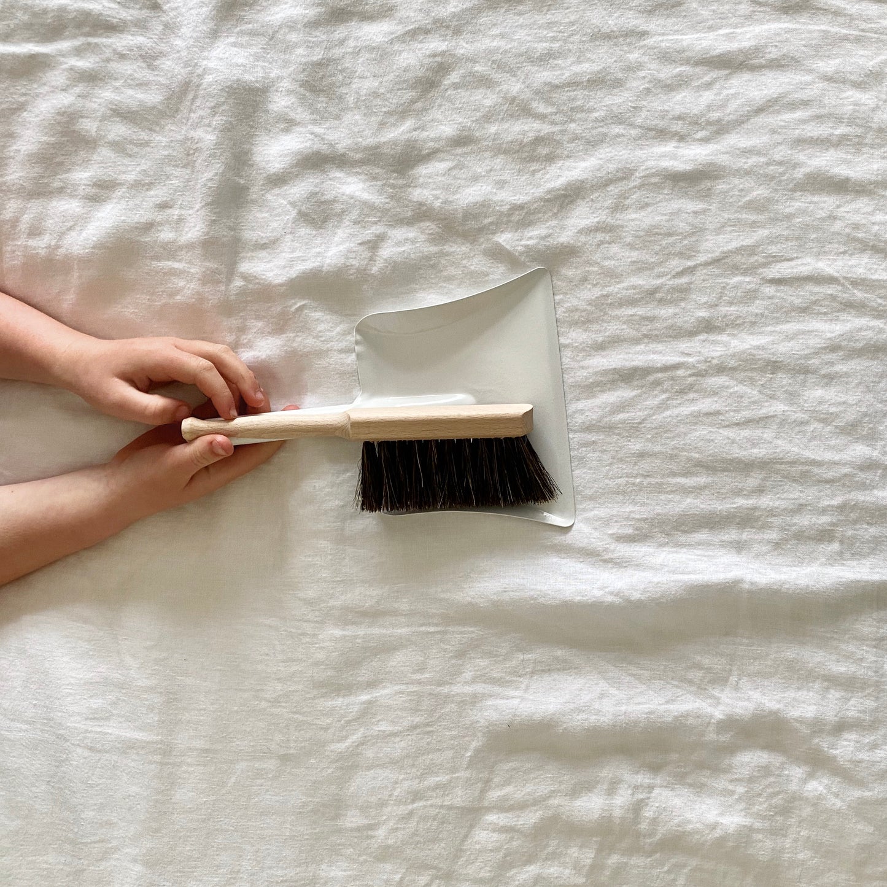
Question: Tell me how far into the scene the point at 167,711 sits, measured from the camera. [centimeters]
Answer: 70.2 cm

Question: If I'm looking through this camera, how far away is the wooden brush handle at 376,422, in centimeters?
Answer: 65.5 cm

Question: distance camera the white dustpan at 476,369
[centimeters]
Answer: 68.3 cm

